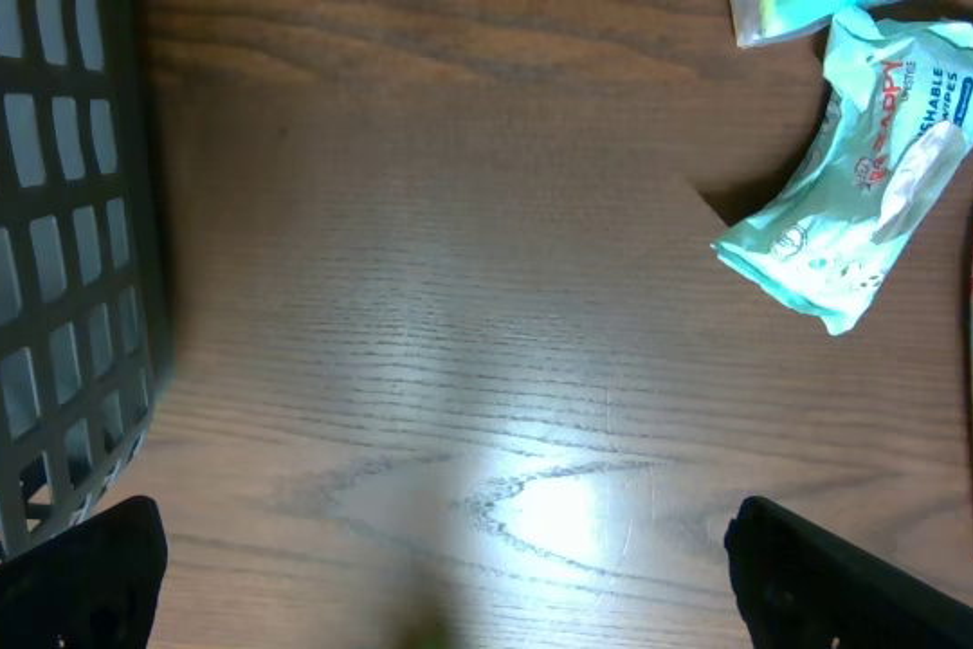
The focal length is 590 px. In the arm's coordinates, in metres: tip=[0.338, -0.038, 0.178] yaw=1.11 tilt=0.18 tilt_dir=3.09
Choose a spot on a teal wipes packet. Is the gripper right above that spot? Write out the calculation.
Teal wipes packet: pixel (918, 74)
Where the gripper would land: (468, 281)
Offset right in the image: about 0.153 m
Offset up in the image: about 0.086 m
Image right, in the arm's axes = (cos(yaw), sin(yaw)) = (cos(1.11), sin(1.11)) = (0.445, 0.896)
Image up, in the arm's axes = (-sin(yaw), cos(yaw)) = (-0.896, 0.445)
Move = offset right * image right + offset up * image up = 0.153 * (0.445, 0.896) + 0.086 * (-0.896, 0.445) = (-0.009, 0.175) m
Target = tip + move = (0.338, -0.038) + (-0.009, 0.175) = (0.329, 0.137) m
Length of the move = sqrt((-0.009)^2 + 0.175^2) = 0.175 m
Lined up (within 0.02 m)? 0.175 >= 0.02, so no
